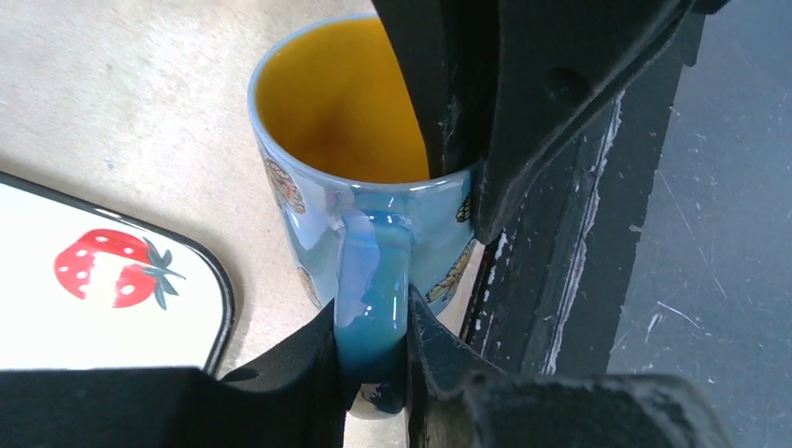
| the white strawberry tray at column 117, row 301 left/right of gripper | left |
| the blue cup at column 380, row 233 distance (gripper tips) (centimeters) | 5 |
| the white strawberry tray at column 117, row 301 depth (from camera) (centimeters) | 22 |
